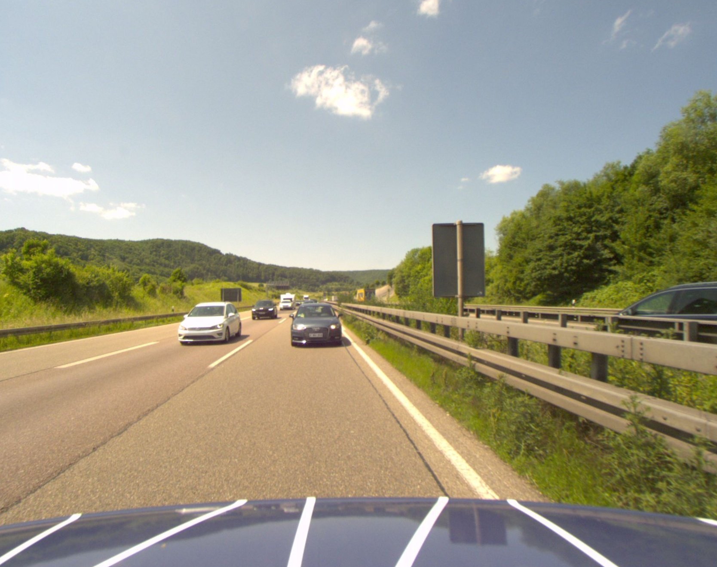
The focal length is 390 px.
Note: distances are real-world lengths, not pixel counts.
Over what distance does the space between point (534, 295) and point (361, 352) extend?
41316mm

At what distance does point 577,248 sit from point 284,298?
4225cm

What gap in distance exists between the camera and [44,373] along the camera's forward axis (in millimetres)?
8795

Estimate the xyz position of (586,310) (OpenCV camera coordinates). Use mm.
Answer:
(16080, 2041, 30364)

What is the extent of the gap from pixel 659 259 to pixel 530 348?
34.4m

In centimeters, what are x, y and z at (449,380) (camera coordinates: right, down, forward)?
(143, 159, 651)

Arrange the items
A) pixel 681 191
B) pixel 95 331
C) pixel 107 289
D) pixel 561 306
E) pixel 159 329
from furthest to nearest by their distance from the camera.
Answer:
pixel 561 306
pixel 681 191
pixel 107 289
pixel 159 329
pixel 95 331

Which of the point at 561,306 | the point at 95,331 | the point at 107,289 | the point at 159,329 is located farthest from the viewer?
the point at 561,306

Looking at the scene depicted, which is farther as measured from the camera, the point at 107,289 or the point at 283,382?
the point at 107,289

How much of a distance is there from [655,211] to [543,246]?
28.0 ft

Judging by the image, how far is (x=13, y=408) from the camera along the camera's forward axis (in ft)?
19.2

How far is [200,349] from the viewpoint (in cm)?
1294

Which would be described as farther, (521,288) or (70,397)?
(521,288)

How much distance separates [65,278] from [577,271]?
43.0m

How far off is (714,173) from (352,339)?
31.8m

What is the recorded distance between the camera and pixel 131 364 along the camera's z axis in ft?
33.0

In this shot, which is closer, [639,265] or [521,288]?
[639,265]

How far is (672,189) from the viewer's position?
3476cm

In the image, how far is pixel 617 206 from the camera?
38.0 m

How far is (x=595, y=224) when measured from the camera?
38.2 metres

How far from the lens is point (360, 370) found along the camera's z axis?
896 centimetres

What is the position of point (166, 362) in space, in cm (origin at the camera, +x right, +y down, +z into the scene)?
(-543, 223, 1032)

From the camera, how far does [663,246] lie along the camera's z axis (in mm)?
32045
